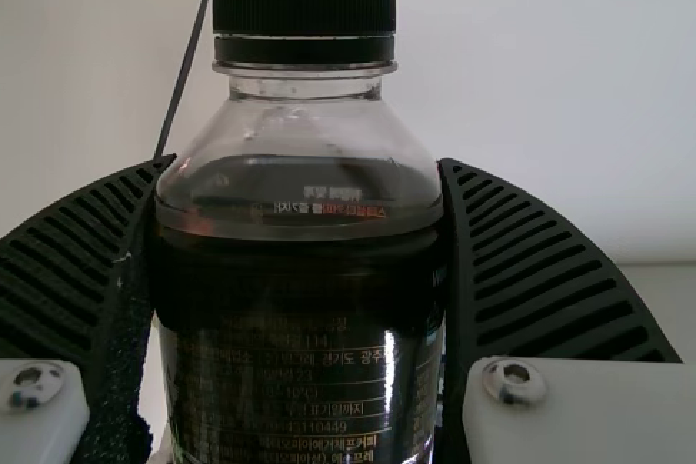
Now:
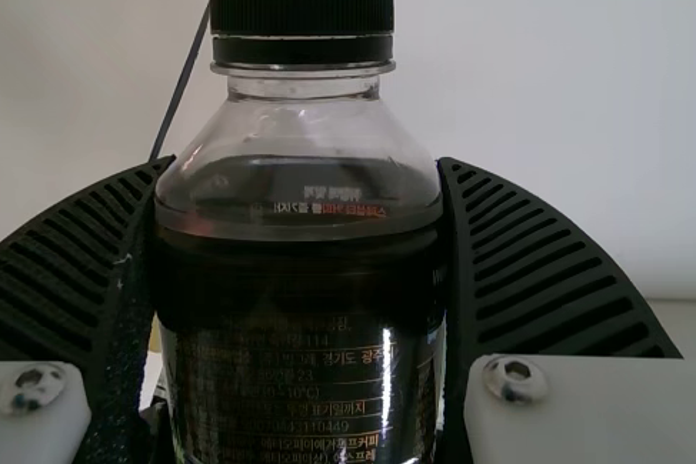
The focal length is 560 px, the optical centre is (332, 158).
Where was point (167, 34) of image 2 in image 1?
[166, 28]
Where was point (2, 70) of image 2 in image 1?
[3, 68]
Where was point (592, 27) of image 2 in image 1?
[591, 2]
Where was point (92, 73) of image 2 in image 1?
[92, 68]
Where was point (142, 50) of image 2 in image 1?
[141, 44]
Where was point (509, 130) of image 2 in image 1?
[513, 110]
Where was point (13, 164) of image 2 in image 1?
[19, 160]
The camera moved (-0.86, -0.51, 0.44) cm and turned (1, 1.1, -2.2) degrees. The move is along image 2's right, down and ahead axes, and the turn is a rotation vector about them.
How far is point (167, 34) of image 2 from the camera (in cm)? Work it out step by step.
Match in image 1: (166, 28)
Lens distortion: small
With the camera's turn undone = (166, 28) rotated by (-1, -1.1, 2.2) degrees = (160, 31)
Shift in x = 160 − 167 = -7 px, too small to triangulate
Depth by eye ≈ 53.9 cm
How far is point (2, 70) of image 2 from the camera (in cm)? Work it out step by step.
Match in image 1: (3, 68)
Lens distortion: small
With the camera's turn undone = (3, 68) rotated by (-1, -1.1, 2.2) degrees = (-7, 64)
Shift in x = -7 − 2 = -9 px, too small to triangulate
Depth by eye ≈ 34.9 cm
